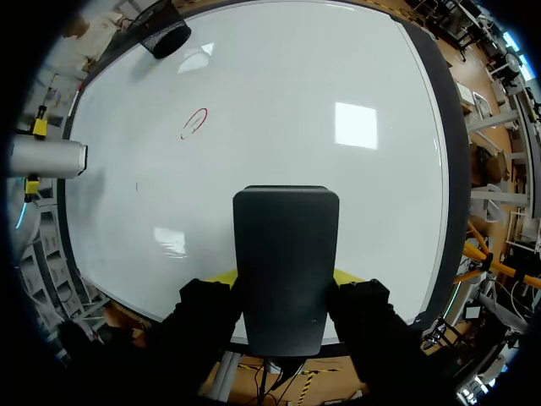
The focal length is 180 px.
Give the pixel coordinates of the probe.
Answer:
(46, 157)

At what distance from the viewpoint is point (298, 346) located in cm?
8.6

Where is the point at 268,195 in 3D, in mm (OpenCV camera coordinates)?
(-5, -3, 79)

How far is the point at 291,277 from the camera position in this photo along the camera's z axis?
82mm

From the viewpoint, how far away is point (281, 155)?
183 millimetres

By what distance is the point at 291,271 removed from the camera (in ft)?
0.269

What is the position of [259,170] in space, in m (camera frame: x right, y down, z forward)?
(-0.022, -0.035, 0.185)

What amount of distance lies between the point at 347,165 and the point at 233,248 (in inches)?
6.15

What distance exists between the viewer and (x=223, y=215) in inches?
7.55

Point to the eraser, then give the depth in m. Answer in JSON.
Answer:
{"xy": [286, 245], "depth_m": 0.081}

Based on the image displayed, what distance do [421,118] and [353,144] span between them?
0.411 ft

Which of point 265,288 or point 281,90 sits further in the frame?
point 281,90

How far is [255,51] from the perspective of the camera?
0.172 metres

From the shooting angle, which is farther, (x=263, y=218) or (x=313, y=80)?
(x=313, y=80)

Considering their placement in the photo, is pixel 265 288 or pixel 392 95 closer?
pixel 265 288

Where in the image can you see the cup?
[165,35]

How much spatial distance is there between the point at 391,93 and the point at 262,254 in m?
0.245

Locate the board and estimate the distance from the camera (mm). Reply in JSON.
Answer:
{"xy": [338, 85], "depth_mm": 172}

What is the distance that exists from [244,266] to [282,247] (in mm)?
21

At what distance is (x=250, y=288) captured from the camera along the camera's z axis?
3.28 inches

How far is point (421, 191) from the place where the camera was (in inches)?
6.96
